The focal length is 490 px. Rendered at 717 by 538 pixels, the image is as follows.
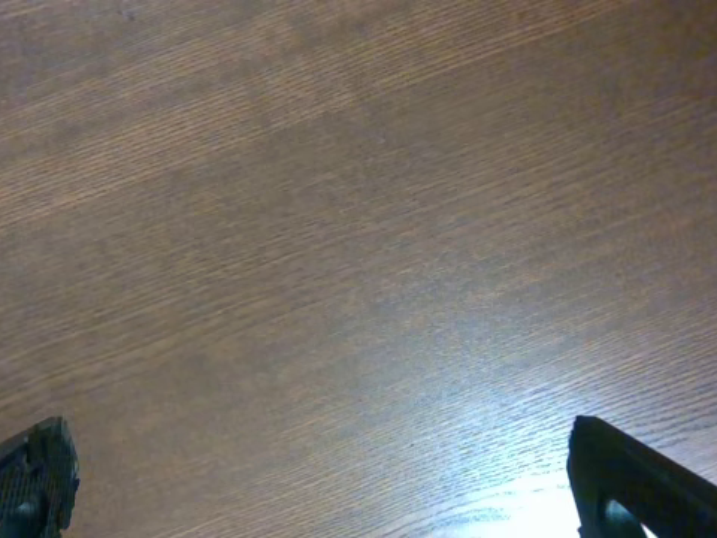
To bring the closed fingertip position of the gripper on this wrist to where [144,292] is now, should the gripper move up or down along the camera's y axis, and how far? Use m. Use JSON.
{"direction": "up", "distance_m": 0.021}

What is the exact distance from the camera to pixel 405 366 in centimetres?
29.9

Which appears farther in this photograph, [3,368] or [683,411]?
[683,411]

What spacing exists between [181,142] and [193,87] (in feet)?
0.110

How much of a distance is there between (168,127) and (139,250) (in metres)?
0.074

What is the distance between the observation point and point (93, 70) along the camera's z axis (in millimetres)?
266

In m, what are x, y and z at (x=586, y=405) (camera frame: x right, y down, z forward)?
(0.142, 0.086, 0.320)

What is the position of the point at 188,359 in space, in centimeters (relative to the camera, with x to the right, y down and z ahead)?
(-10.0, 5.3, 27.6)

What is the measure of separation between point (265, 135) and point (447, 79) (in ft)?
0.385

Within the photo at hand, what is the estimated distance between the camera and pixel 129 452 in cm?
27.1

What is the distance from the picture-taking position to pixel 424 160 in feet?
0.988

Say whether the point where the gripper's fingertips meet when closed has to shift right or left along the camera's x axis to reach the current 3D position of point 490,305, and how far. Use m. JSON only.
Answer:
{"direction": "right", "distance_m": 0.090}

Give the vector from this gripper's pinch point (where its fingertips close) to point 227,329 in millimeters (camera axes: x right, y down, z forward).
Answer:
(-67, 1, 186)

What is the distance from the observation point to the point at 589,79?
32.0 centimetres

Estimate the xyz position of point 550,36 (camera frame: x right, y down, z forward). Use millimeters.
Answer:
(120, -146, 316)

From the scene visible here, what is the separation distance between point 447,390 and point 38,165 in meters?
0.277

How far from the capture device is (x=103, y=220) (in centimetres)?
26.8

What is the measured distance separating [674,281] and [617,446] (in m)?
0.293

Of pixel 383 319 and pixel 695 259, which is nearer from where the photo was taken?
pixel 383 319

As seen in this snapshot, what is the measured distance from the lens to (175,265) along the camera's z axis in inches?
10.82

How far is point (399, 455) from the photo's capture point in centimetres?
29.9

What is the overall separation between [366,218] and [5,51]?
0.232 meters

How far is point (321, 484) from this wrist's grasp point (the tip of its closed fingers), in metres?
0.219

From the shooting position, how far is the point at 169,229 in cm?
27.4
